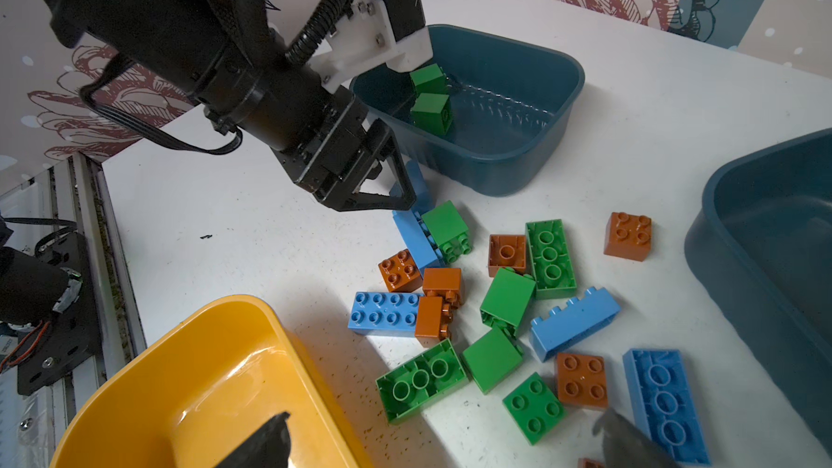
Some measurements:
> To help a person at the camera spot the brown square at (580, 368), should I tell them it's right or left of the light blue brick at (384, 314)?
right
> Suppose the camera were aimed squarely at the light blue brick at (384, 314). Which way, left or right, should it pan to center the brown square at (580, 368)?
right
